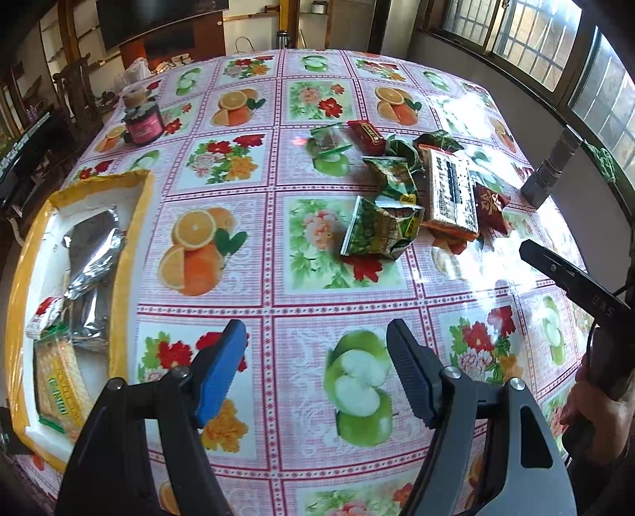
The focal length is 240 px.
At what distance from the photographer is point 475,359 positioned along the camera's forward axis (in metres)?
0.162

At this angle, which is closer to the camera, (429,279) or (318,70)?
(429,279)

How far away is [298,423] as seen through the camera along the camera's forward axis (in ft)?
0.447

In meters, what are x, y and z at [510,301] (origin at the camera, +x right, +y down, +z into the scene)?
(0.199, 0.039, 0.189)

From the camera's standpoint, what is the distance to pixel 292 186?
0.231 meters

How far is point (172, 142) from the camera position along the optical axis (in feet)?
0.881

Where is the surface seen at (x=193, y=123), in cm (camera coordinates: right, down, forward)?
(-18.2, -20.8, 28.9)

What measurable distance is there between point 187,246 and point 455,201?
256 millimetres

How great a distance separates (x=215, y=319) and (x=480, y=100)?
599 millimetres

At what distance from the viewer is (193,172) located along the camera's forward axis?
0.238m

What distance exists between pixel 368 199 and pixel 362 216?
0.042 metres

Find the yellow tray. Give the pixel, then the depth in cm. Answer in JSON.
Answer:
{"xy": [135, 222], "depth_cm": 16.2}

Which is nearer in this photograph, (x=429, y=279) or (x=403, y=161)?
(x=429, y=279)

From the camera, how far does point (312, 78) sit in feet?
1.017

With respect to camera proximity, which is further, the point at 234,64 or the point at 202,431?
the point at 234,64

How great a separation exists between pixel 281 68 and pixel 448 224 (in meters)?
0.364

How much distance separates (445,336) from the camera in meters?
0.171

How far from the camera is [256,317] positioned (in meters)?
0.170
